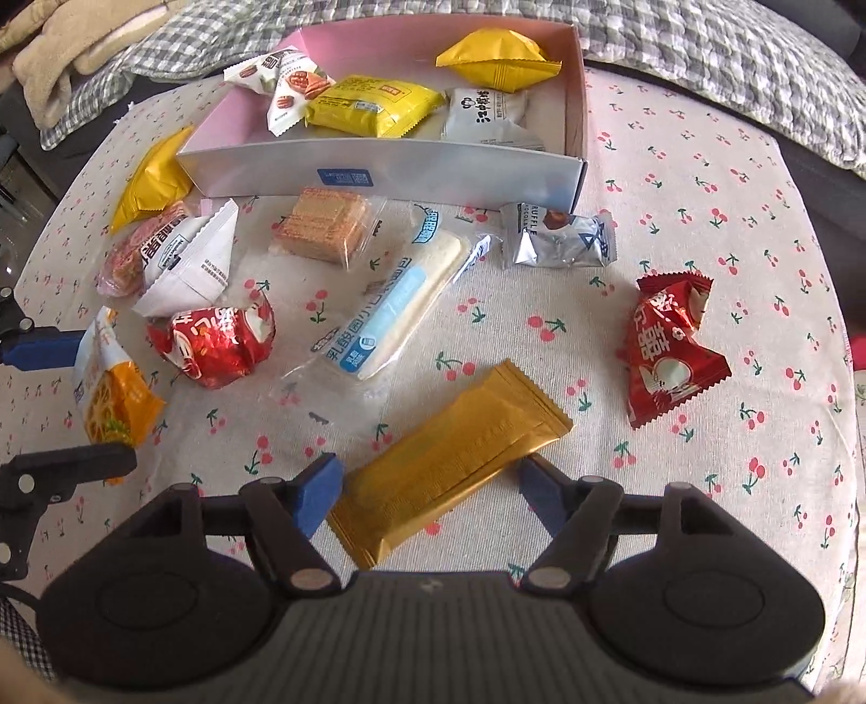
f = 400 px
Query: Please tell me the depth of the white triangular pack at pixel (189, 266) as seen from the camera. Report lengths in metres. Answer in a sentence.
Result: From the viewpoint of this photo, the white triangular pack at pixel (189, 266) is 0.175 metres away.
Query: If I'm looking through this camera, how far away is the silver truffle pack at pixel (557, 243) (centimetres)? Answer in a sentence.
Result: In camera coordinates, the silver truffle pack at pixel (557, 243) has a depth of 17.9 centimetres.
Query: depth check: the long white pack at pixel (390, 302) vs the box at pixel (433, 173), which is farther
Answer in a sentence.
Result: Comparing the box at pixel (433, 173) and the long white pack at pixel (390, 302), the more distant object is the box.
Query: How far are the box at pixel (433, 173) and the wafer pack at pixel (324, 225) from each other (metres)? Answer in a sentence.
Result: The 3D distance between the box at pixel (433, 173) and the wafer pack at pixel (324, 225) comes to 0.061 metres.
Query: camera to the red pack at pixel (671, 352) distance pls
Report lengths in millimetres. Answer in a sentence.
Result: Seen from the camera, the red pack at pixel (671, 352) lies at a depth of 141 millimetres.
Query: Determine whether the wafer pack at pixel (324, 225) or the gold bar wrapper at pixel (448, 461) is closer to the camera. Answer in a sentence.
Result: Of the wafer pack at pixel (324, 225) and the gold bar wrapper at pixel (448, 461), nearest the camera position is the gold bar wrapper.
